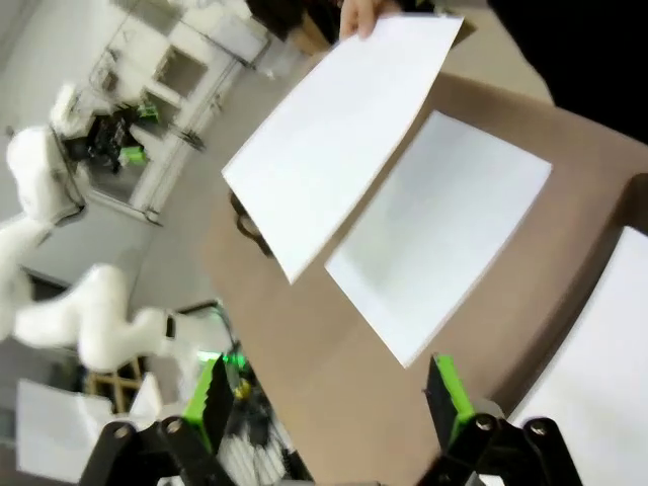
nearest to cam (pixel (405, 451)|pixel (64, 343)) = pixel (405, 451)
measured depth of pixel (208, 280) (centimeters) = 286.7
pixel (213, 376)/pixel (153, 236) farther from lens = pixel (153, 236)
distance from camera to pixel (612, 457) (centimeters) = 22.1
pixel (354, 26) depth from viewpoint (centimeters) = 42.9
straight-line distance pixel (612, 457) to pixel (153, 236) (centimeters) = 478.1
